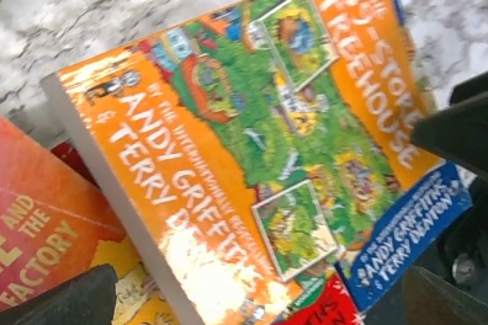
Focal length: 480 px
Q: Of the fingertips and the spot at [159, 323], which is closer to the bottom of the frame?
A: The spot at [159, 323] is nearer the bottom of the frame than the fingertips.
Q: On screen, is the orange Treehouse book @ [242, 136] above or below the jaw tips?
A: In the image, the orange Treehouse book @ [242, 136] is above the jaw tips.
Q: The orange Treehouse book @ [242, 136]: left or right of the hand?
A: That's left.
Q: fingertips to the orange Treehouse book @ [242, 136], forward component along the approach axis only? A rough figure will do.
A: 0.08 m or so.
